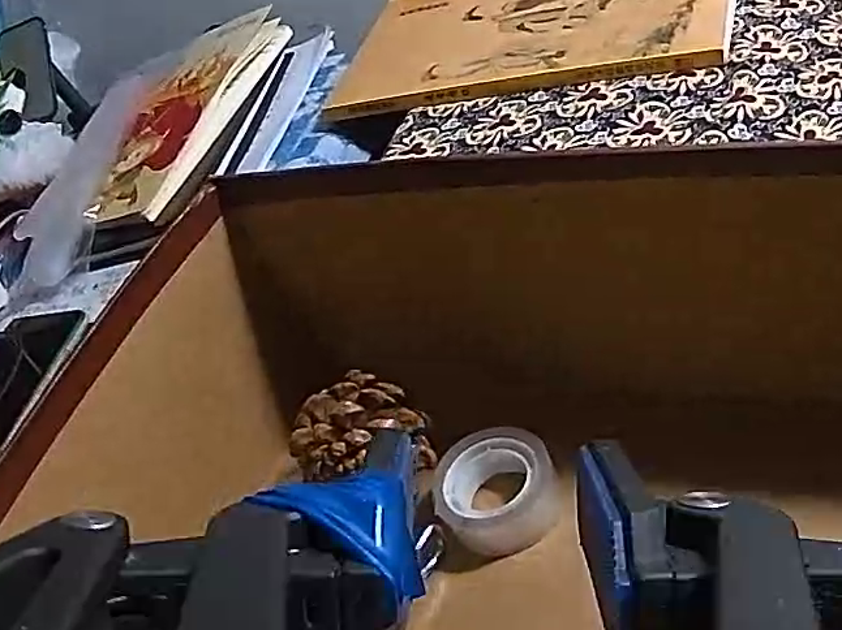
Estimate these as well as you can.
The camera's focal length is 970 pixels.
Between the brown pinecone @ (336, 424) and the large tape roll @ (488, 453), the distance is 0.052 meters.
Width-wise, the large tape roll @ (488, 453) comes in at 0.041 meters.
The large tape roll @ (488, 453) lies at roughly 0.324 meters from the camera.
